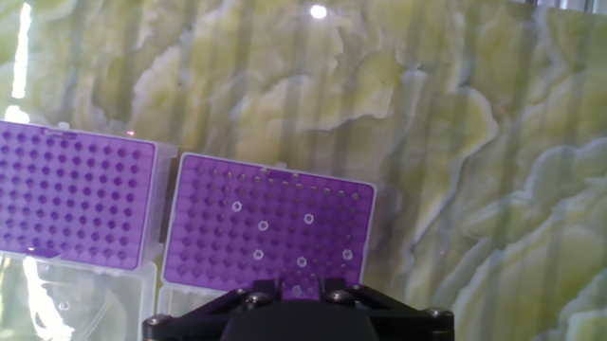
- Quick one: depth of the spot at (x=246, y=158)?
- About 12.1 inches.
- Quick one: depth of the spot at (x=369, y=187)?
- About 10.3 inches.
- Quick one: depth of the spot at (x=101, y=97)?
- About 12.1 inches.
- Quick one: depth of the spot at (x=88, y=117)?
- About 12.1 inches.
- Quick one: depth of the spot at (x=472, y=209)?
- About 12.0 inches.
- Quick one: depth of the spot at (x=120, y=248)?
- About 10.4 inches.
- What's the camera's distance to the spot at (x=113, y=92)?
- About 12.1 inches.
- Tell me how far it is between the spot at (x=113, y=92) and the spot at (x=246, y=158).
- About 4.2 inches.
